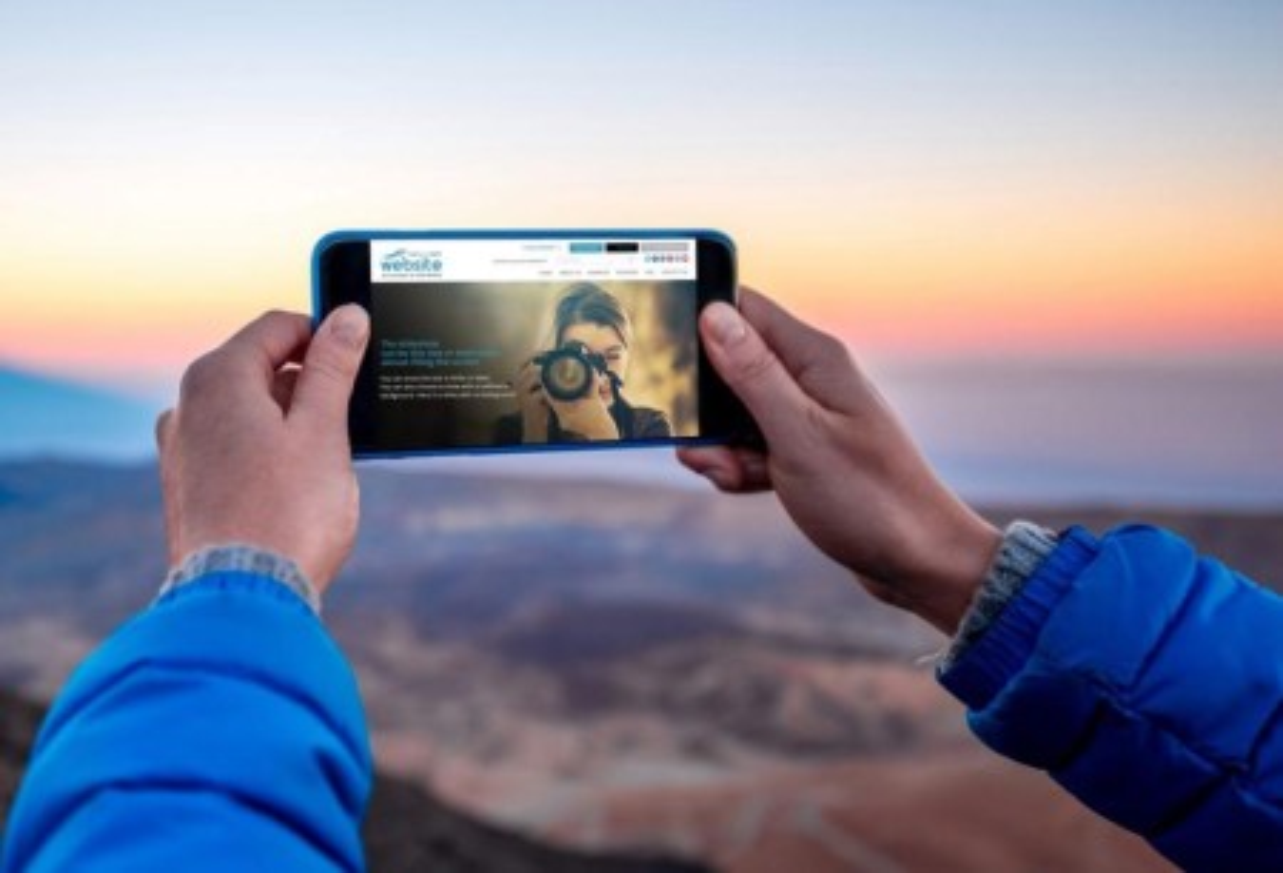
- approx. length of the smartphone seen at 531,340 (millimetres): 145
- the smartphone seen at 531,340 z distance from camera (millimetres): 816
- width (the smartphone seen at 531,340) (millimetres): 81
